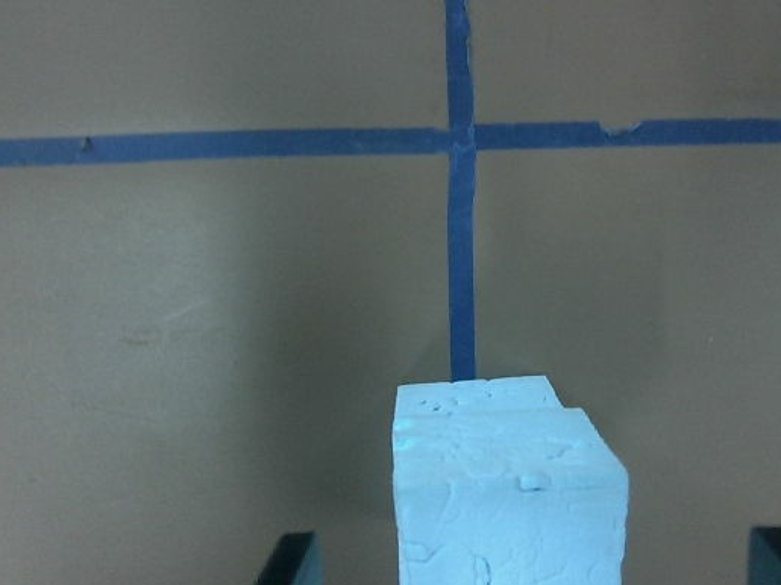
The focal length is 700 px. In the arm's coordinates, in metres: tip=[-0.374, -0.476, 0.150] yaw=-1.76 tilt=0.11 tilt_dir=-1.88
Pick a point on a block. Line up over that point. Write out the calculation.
Block: at (508, 484)
Where the gripper would land: (493, 453)
Error right in the picture ≈ 0.003 m
Error up in the picture ≈ -0.005 m
Picture right, in the arm's axes = (cos(yaw), sin(yaw)) = (cos(-1.76), sin(-1.76)) = (-0.188, -0.982)
Picture up, in the arm's axes = (-sin(yaw), cos(yaw)) = (0.982, -0.188)
Move = error right × picture right + error up × picture up = 0.003 × (-0.188, -0.982) + (-0.005) × (0.982, -0.188) = (-0.005, -0.002) m
Target = tip + move = (-0.374, -0.476) + (-0.005, -0.002) = (-0.379, -0.478) m
Distance to move = √((-0.005)² + (-0.002)²) = 0.005 m
Lined up before the move (within 0.02 m)? 0.005 < 0.02, so yes
